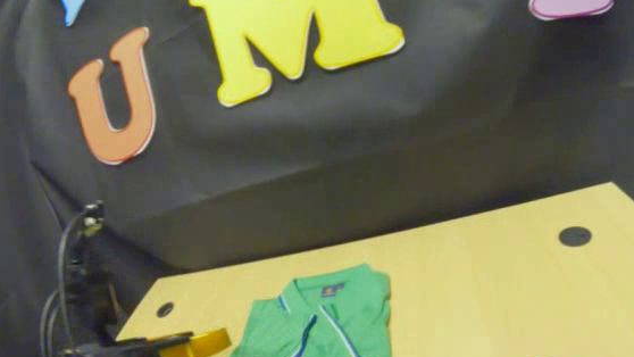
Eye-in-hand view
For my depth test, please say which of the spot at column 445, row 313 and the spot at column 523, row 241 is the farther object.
The spot at column 523, row 241.
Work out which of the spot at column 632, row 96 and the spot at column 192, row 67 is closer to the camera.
The spot at column 632, row 96.
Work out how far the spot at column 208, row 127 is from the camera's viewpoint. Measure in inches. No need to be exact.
27 inches.
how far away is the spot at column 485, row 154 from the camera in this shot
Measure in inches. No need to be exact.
23 inches.
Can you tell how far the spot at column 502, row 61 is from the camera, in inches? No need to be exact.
20 inches.
